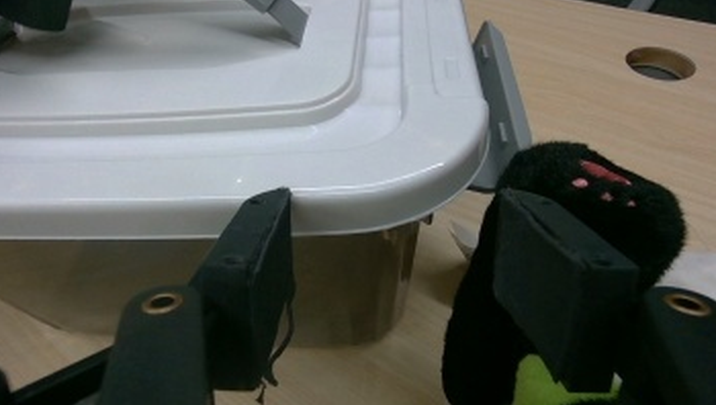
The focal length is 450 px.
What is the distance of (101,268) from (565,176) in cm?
16.4

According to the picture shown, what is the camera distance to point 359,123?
14.1cm

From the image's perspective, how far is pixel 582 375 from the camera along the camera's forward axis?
0.072m

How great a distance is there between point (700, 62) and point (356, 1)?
322 mm

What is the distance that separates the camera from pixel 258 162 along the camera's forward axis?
0.123m

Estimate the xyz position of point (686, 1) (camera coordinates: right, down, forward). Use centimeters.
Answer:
(125.2, -76.9, 167.0)

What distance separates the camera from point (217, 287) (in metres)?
0.067

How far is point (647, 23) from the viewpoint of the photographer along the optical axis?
0.401m

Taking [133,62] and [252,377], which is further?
[133,62]

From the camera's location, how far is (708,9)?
1622 millimetres

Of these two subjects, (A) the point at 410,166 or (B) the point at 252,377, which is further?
(A) the point at 410,166

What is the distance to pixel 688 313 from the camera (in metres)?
0.062

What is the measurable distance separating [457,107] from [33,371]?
0.788ft

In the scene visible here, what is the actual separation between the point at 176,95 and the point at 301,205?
8.0 cm

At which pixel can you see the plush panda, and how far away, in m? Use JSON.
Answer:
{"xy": [577, 201], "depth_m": 0.090}

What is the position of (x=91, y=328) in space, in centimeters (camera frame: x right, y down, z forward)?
(-13.3, 6.3, 22.1)

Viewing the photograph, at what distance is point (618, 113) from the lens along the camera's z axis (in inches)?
12.63

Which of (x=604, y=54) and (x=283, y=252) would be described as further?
(x=604, y=54)
